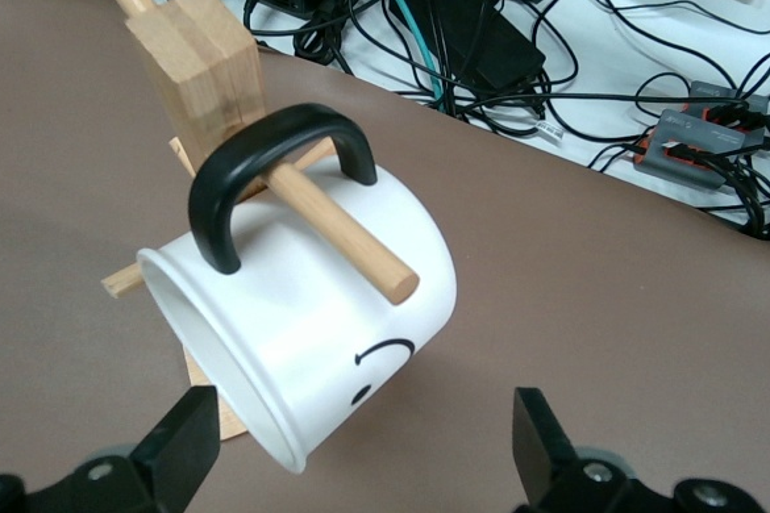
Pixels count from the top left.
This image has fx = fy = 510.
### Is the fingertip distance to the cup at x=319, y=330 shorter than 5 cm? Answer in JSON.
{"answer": true}

